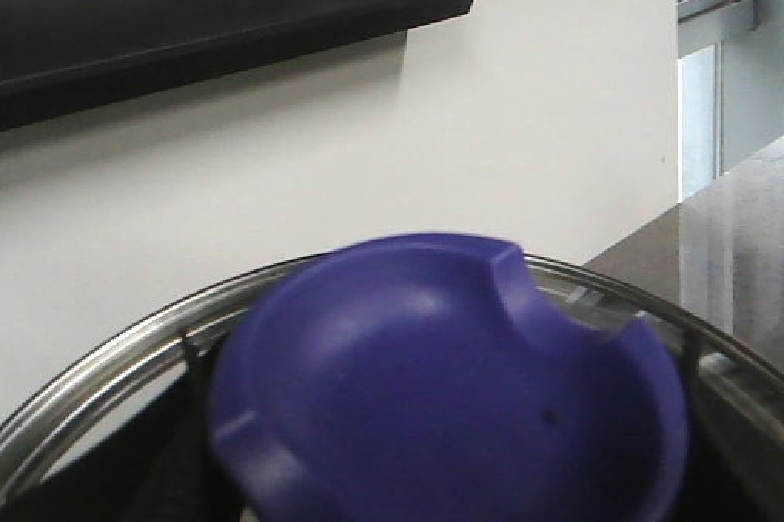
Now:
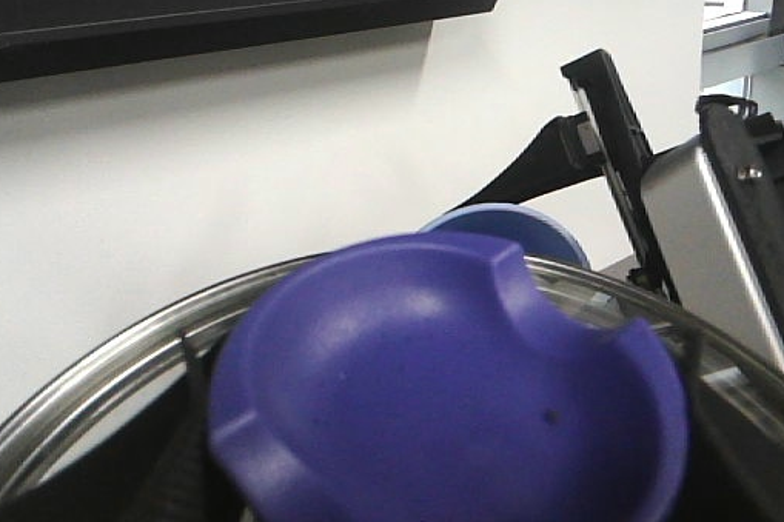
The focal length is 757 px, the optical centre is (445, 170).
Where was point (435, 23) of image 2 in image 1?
[409, 32]
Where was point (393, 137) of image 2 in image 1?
[376, 149]
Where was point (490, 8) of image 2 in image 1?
[466, 11]
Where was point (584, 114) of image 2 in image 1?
moved
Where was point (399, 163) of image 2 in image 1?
[384, 175]
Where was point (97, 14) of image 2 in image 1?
[61, 61]
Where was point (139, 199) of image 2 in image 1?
[120, 242]
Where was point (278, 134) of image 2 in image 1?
[258, 159]
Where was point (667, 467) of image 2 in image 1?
on the gripper
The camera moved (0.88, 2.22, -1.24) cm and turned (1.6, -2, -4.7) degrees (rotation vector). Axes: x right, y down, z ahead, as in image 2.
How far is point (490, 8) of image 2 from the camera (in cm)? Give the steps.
In image 1: (466, 11)
Lens distortion: small
Without the rotation = (466, 11) rotated by (-1.6, 2, 4.7) degrees = (504, 36)
Parallax in y = 36 − 8 = 28 px
Pixels from centre = 36 − 170 = -134 px
Depth = (focal length × move down − pixels from centre × move ahead) ÷ parallax = (757 × 2.22 − (-134) × (-1.24)) ÷ 28 = (1680.54 − 166.16) ÷ 28 = 1514.38 ÷ 28 = 54.1 cm
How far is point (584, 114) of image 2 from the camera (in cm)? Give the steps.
In image 1: it moved, so can't triangulate
Estimated depth ≈ 31.1 cm
